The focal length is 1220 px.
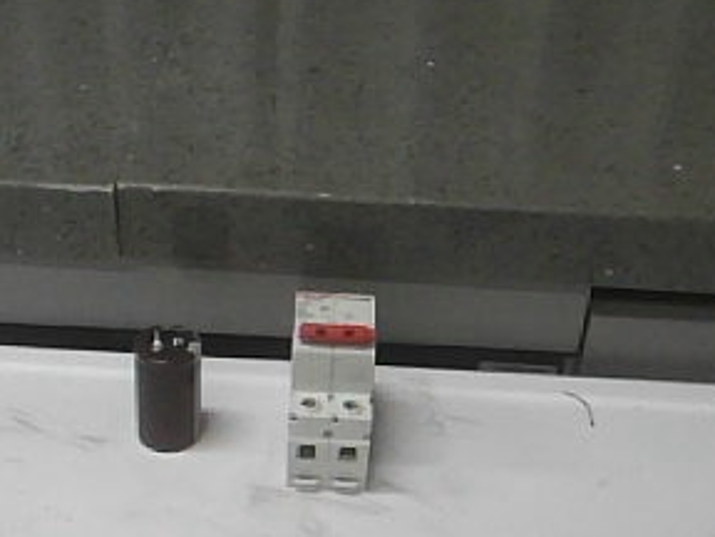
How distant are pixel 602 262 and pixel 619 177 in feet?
0.150

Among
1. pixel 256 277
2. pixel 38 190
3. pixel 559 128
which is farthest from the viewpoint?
pixel 559 128

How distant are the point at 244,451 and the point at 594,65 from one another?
0.316 metres

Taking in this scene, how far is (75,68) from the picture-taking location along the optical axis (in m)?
0.670

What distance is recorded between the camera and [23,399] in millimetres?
574

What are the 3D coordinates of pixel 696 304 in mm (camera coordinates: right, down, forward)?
(163, 18, 608)

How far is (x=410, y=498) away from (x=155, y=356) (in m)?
0.128

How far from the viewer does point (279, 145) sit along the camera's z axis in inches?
23.78

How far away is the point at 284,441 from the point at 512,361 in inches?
5.26

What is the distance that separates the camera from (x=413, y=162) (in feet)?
1.958

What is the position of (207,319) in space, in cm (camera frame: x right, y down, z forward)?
(-7.5, 2.5, 60.9)

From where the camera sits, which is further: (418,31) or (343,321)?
(418,31)

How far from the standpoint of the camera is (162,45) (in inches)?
27.76

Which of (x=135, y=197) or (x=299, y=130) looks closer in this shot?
(x=135, y=197)

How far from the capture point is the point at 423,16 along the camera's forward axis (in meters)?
0.768

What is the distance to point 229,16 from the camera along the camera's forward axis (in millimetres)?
750

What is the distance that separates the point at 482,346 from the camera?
621 mm

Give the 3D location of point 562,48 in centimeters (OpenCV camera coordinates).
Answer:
(11.9, -12.8, 73.5)

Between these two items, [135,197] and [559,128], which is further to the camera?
[559,128]

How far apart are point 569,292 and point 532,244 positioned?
4.1 cm

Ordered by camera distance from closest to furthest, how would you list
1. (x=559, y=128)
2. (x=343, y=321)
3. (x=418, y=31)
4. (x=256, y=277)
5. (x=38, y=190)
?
(x=343, y=321)
(x=38, y=190)
(x=256, y=277)
(x=559, y=128)
(x=418, y=31)

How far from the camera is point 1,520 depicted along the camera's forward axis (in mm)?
503

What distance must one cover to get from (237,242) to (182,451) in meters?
0.101
